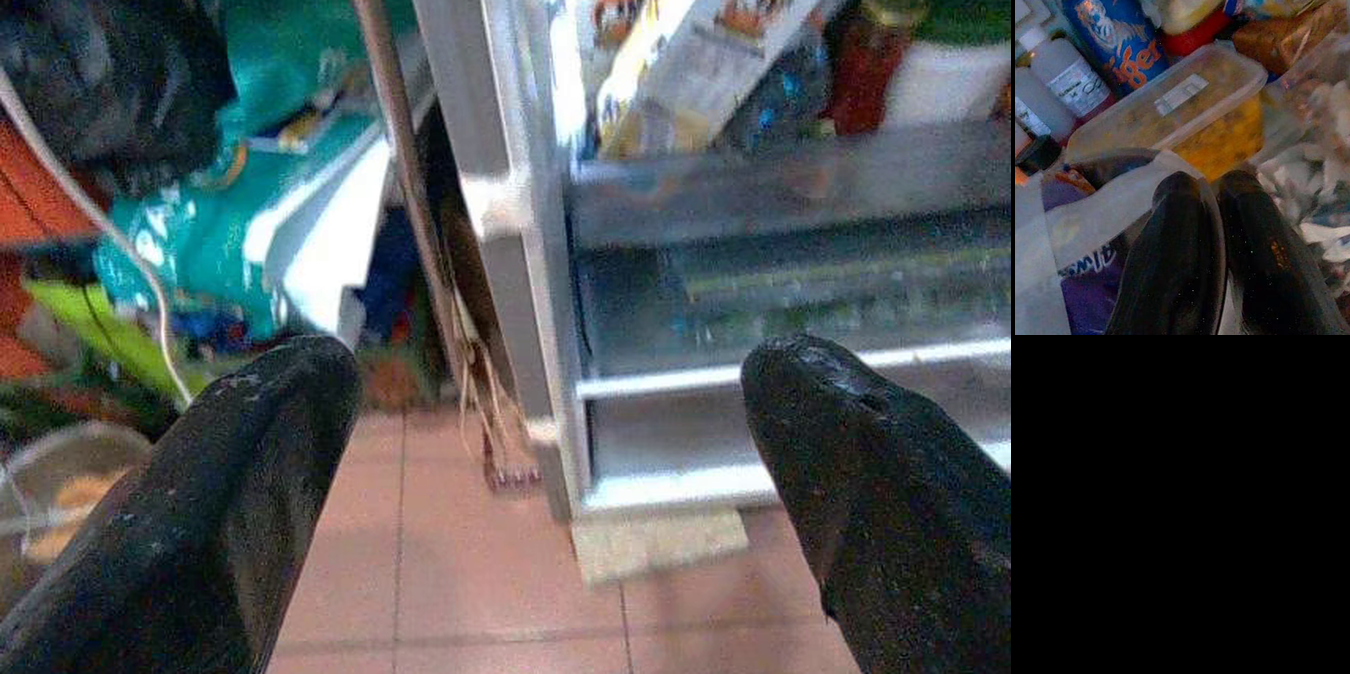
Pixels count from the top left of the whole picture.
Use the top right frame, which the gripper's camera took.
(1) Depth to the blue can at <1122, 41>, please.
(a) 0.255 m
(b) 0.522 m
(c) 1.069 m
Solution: a
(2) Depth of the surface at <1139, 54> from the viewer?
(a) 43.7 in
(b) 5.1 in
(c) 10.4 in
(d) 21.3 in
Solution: c
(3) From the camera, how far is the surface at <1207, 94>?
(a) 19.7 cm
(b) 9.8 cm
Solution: a
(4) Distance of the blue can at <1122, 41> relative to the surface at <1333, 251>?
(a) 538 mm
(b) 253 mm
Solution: b
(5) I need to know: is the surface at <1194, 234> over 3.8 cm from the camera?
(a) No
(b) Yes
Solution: b
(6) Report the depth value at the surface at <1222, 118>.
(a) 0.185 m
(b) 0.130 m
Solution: a
